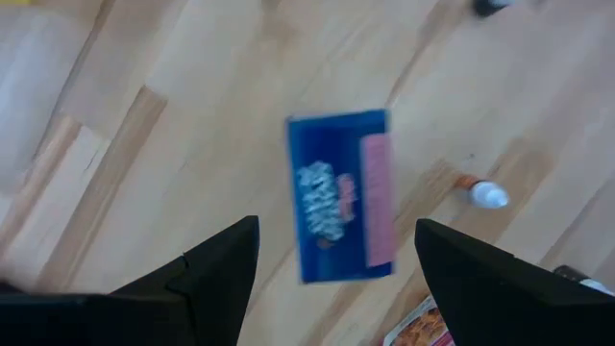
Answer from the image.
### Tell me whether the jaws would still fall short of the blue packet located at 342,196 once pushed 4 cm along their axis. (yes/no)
No

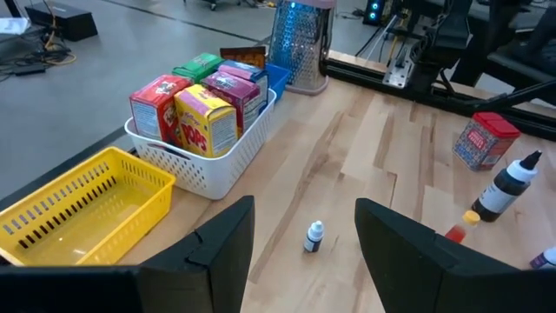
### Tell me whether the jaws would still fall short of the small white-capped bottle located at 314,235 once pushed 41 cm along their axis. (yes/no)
No

